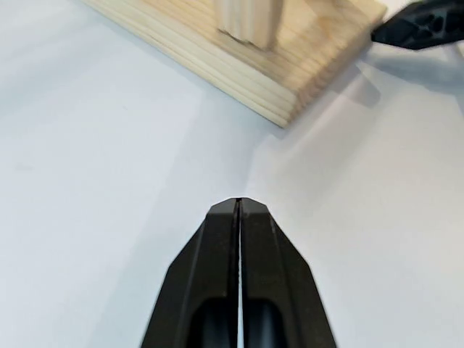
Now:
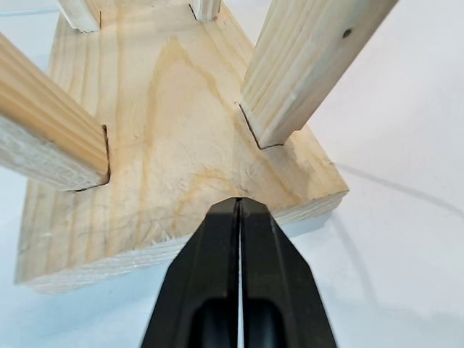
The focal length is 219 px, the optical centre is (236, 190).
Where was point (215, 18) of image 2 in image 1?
out of view
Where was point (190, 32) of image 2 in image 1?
out of view
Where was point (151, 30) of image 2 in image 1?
out of view
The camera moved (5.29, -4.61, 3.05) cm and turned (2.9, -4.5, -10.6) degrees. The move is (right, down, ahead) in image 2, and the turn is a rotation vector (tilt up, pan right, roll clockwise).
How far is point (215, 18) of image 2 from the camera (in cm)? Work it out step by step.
In image 1: out of view, so can't triangulate
Depth by eye ≈ 18.1 cm
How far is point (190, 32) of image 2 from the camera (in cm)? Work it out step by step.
In image 1: out of view, so can't triangulate
Depth by eye ≈ 16.9 cm
